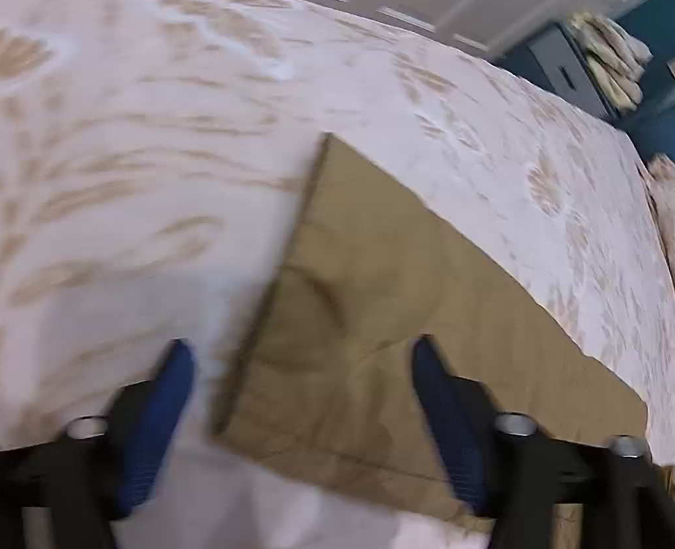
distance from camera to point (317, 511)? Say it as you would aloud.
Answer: One hundred twenty-seven millimetres
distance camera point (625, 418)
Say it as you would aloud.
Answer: Two hundred eighty-six millimetres
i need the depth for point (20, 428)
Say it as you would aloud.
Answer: Seventy-eight millimetres
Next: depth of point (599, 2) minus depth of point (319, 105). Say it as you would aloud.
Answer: Nine hundred seventy-six millimetres
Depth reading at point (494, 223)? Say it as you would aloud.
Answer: Two hundred fifty-two millimetres
